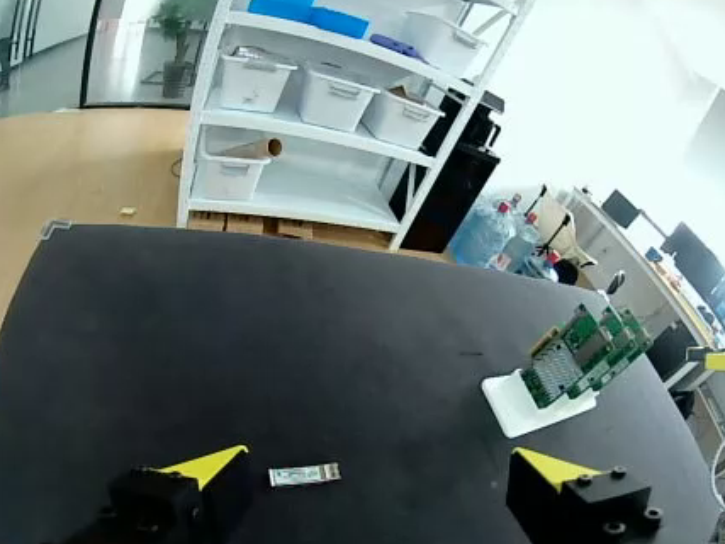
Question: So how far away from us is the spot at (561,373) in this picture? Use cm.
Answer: 33.1

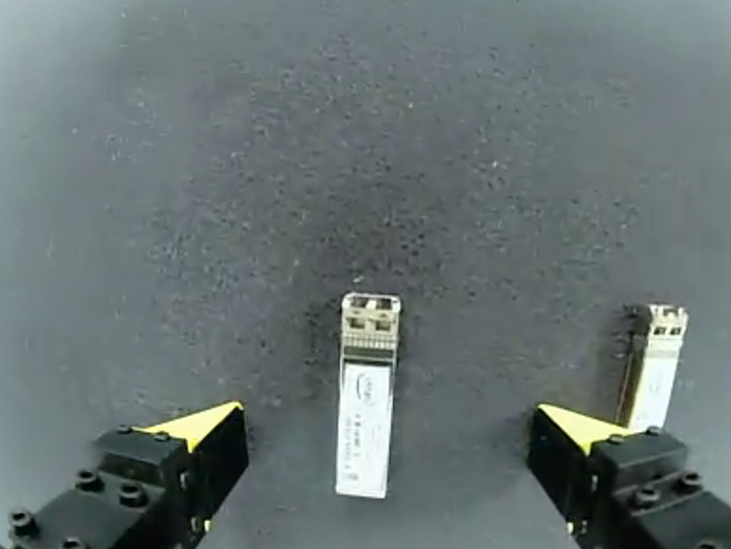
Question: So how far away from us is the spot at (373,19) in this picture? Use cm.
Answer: 10.4

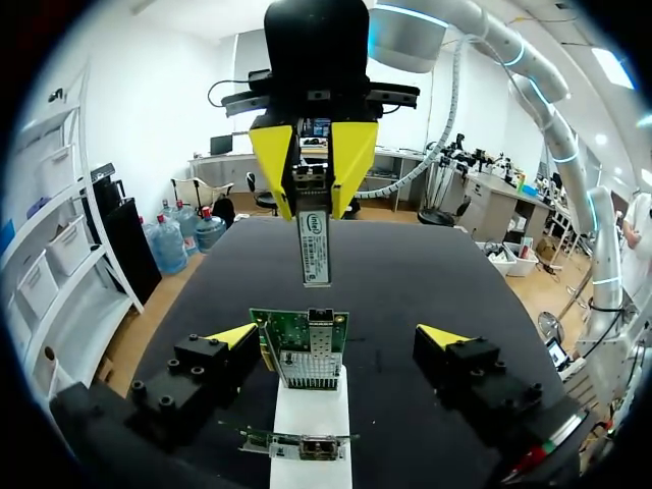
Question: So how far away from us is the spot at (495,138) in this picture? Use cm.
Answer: 209.9

